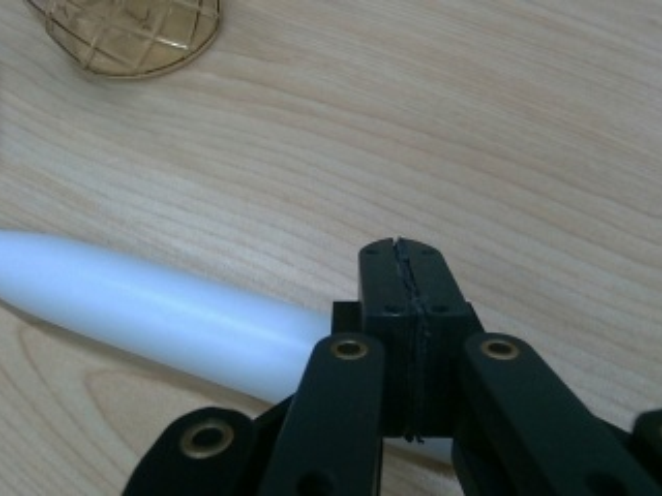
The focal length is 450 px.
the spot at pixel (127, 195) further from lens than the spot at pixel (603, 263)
yes
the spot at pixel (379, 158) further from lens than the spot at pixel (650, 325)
yes
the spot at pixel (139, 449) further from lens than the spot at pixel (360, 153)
no
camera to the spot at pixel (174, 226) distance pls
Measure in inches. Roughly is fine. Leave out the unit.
6
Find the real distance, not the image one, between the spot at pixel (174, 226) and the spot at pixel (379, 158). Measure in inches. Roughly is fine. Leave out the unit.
3
